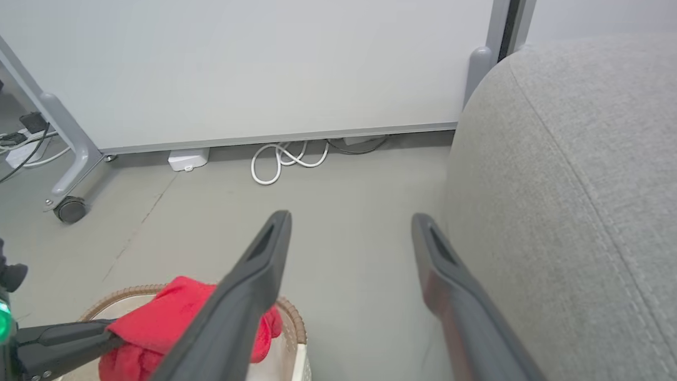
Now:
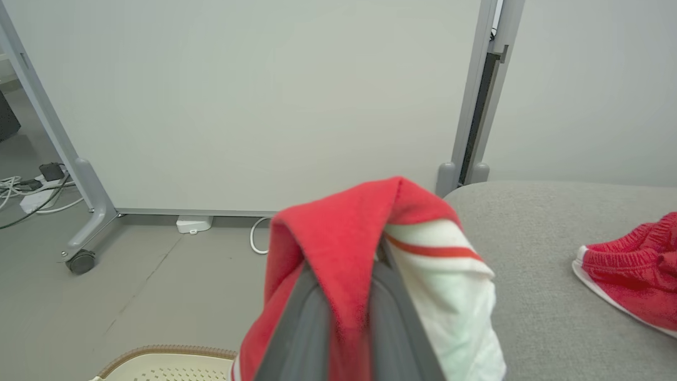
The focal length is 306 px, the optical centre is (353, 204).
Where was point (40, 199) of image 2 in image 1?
[26, 152]
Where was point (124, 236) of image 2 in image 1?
[116, 180]
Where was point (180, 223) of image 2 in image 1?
[172, 159]
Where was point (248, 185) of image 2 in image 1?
[238, 104]
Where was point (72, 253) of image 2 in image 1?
[57, 200]
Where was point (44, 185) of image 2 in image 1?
[28, 138]
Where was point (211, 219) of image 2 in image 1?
[207, 152]
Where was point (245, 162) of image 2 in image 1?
[230, 73]
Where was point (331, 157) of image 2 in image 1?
[333, 55]
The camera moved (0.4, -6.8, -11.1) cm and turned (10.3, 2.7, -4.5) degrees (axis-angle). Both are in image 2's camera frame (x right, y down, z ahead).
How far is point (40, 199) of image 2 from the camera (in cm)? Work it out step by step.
Match in image 1: (26, 152)
Lens distortion: too large to triangulate
Estimated depth: about 101.5 cm
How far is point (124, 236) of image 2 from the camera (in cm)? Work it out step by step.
Match in image 1: (116, 180)
Lens distortion: small
Corrected for the turn = (116, 180) rotated by (-10.3, -2.7, 4.5) degrees = (93, 215)
Disparity in x = 93 - 124 = -31 px
Pixels from centre = 93 - 353 = -260 px
Depth = (focal length * move right - pixels from centre * move ahead) / disparity = (306 * 0.4 - (-260) * (-11.1)) / (-31) = (122.4 - 2886) / (-31) = -2763.6 / (-31) = 89.1 cm
